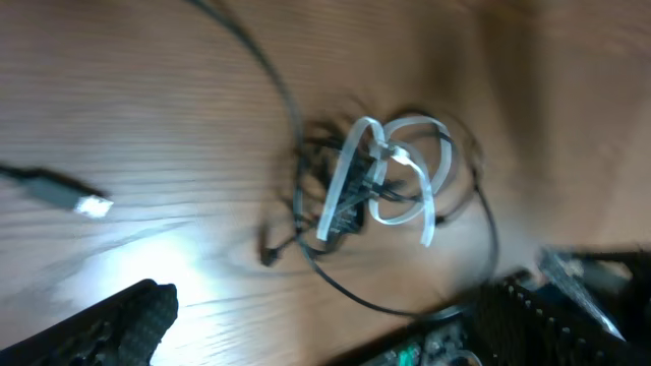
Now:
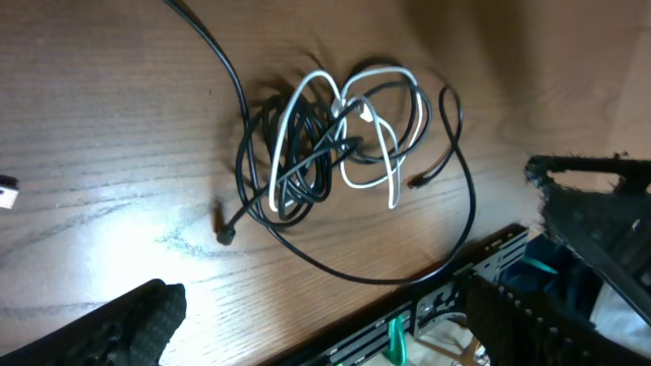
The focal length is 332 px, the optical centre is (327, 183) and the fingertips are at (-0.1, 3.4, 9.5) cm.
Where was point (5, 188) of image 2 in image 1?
[103, 199]
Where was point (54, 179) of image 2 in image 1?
[135, 195]
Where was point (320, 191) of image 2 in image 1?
[357, 224]
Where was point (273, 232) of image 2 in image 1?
[308, 258]
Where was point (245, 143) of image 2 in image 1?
[297, 175]
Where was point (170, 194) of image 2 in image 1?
[225, 216]
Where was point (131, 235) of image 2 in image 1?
[186, 250]
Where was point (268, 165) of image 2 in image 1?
[316, 195]
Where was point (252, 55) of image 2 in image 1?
[311, 99]
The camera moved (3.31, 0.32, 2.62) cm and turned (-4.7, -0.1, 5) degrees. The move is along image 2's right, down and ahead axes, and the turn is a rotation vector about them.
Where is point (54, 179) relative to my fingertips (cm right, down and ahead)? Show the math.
Same point in image 1: (135, 195)
Lens distortion: small
Corrected for the turn = (135, 195) rotated by (4.7, 0.1, -5) degrees = (137, 184)
Shift in x = 137 − 54 = 83 px
Pixels from centre = 137 − 327 = -190 px
Depth = (focal length × move right − pixels from centre × move ahead) / shift = (332 × 3.31 − (-190) × 2.62) / 83 = (1098.92 − (-497.8)) / 83 = 1596.72 / 83 = 19.2 cm
Right of the camera ≈ -16.0 cm
Down from the camera ≈ -0.2 cm
From the fingertips = (right, down, depth) − fingertips = (-16.0, -0.2, 19.2) − (-0.1, 3.4, 9.5) = (-15.9, -3.6, 9.7) cm
If I closed now, would that point be between the fingertips? no
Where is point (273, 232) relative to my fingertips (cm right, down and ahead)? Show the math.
Same point in image 1: (308, 258)
Lens distortion: small
Corrected for the turn = (308, 258) rotated by (4.7, 0.1, -5) degrees = (314, 231)
Shift in x = 314 − 273 = 41 px
Pixels from centre = 314 − 327 = -13 px
Depth = (focal length × move right − pixels from centre × move ahead) / shift = (332 × 3.31 − (-13) × 2.62) / 41 = (1098.92 − (-34.06)) / 41 = 1132.98 / 41 = 27.6 cm
Right of the camera = (x − centre x) × depth / focal length = (273 − 327) × 27.6 / 332 = -4.5 cm
Down from the camera = (y − centre y) × depth / focal length = (232 − 183) × 27.6 / 332 = 4.1 cm
From the fingertips = (right, down, depth) − fingertips = (-4.5, 4.1, 27.6) − (-0.1, 3.4, 9.5) = (-4.4, 0.7, 18.1) cm
If I closed now, would that point be between the fingertips? no
